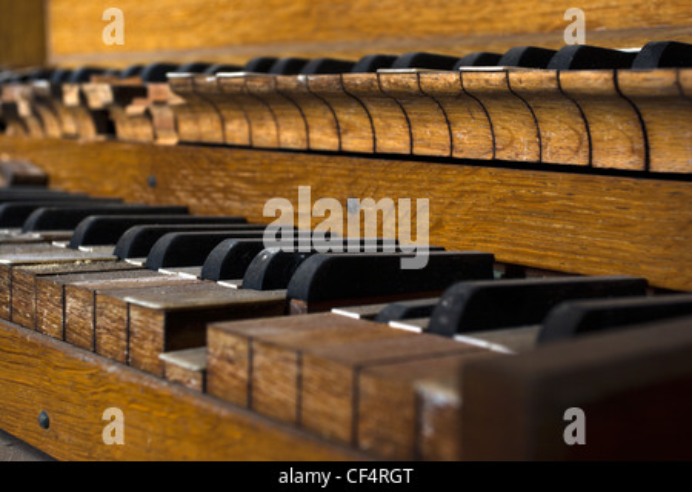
Determine the physical width of the black key @ (519, 300). (Unit: metres)
=> 0.013
